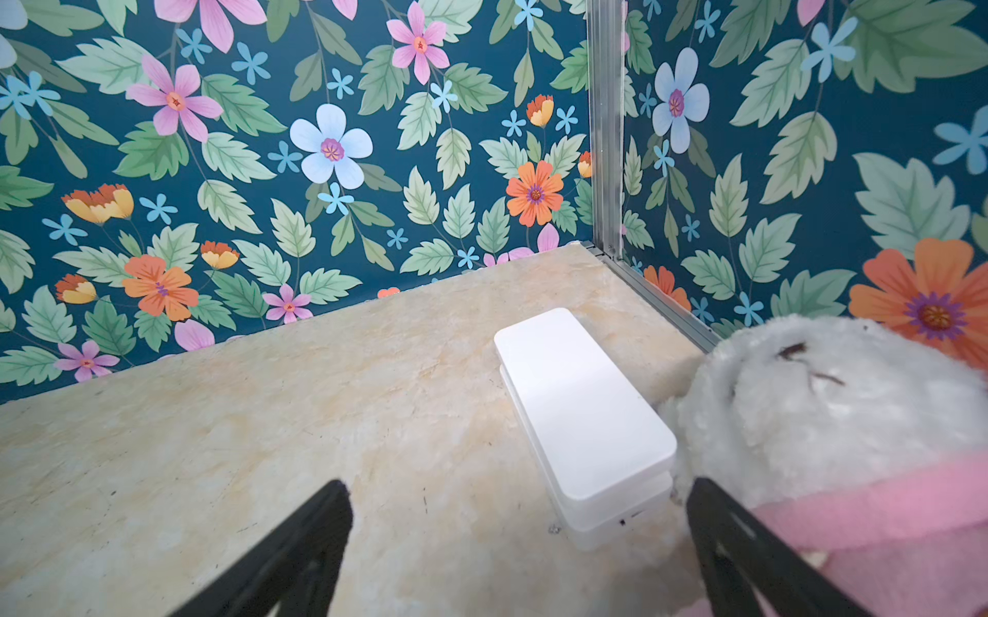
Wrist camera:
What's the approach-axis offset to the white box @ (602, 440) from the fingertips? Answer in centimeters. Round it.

8 centimetres

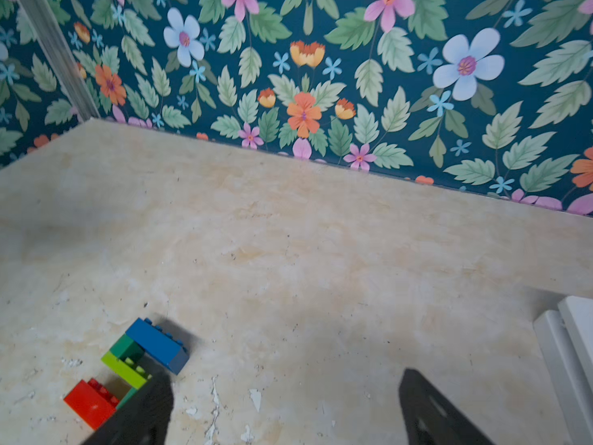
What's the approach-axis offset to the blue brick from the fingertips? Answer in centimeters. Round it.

13 centimetres

